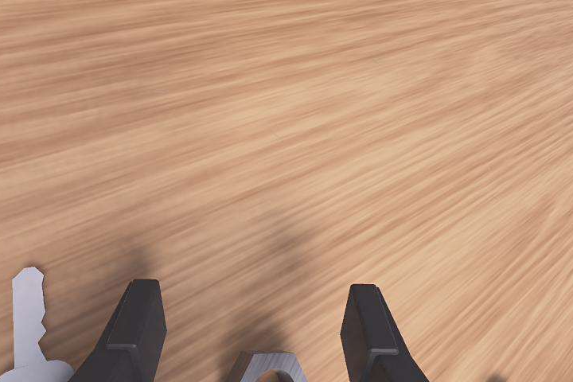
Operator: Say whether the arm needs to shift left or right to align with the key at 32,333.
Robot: Left.
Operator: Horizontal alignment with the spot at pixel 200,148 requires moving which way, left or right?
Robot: Left.
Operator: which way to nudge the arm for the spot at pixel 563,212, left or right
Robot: Right.
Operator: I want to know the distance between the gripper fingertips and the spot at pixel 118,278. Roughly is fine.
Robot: Around 5 cm.
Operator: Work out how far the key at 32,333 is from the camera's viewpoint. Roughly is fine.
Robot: Around 11 cm.
